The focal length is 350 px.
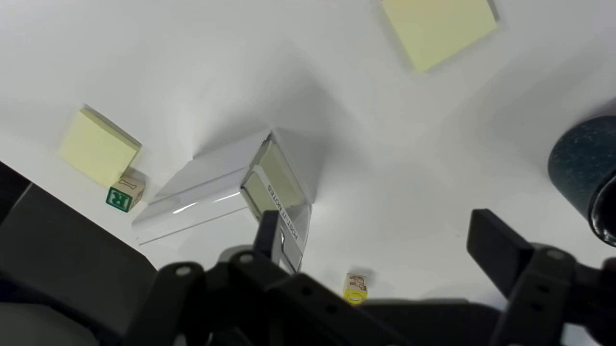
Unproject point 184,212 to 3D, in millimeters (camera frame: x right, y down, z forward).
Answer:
(-106, 31, 295)

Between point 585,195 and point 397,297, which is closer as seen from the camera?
point 585,195

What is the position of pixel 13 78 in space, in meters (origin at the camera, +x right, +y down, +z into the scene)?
(-0.348, -0.115, 0.415)

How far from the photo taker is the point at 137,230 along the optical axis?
31.0 cm

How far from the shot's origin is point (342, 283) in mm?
498

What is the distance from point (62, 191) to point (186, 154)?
0.207 metres

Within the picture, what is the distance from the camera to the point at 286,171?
381 mm

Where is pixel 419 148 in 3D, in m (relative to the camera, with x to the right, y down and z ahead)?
(0.119, -0.030, 0.386)

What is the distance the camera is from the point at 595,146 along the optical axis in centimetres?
31.5

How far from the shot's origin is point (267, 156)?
0.341 meters

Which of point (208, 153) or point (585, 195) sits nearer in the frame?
point (585, 195)

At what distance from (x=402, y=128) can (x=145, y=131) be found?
11.76 inches

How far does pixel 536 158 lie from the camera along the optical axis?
1.227ft

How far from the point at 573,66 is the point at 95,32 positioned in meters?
0.475

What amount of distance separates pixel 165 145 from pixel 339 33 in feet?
0.798

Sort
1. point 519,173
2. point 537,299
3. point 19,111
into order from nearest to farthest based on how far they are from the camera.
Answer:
point 537,299 < point 519,173 < point 19,111

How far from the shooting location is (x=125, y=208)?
1.454 ft

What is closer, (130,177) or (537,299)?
(537,299)

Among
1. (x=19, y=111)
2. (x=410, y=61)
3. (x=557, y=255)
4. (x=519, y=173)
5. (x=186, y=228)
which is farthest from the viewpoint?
(x=19, y=111)

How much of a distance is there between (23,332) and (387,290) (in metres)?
0.945

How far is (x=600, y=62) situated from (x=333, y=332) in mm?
382

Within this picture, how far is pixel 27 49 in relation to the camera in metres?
0.395

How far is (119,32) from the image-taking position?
0.371m
